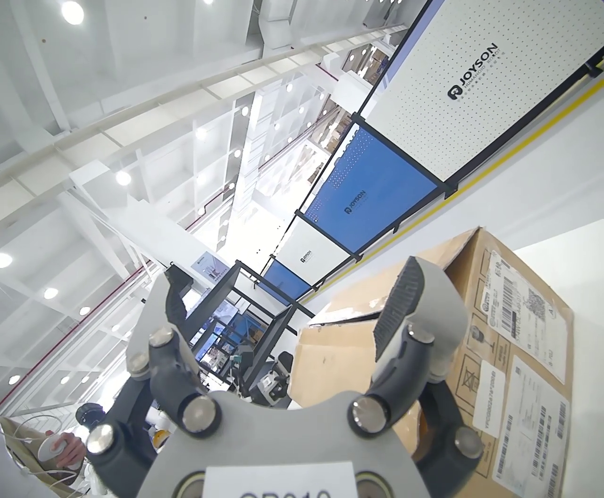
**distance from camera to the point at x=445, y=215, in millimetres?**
Estimated at 2020 mm.

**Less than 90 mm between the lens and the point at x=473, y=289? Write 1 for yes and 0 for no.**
0

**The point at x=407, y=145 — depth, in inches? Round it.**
The depth is 82 in.

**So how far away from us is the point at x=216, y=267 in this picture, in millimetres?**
About 3981 mm from the camera.

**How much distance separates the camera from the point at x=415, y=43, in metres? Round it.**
Around 1.55 m.

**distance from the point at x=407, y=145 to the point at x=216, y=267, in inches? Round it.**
I get 131 in.

